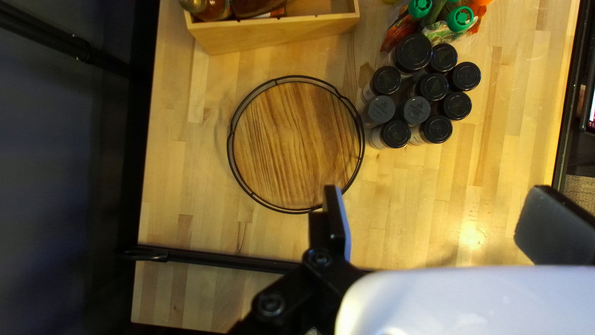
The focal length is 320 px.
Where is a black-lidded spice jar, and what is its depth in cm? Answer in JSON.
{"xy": [383, 85], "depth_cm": 49.6}
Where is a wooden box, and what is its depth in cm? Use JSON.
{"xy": [317, 19], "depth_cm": 51.8}
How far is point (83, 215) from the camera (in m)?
0.672
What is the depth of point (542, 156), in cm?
60.5
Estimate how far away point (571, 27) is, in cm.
59.2
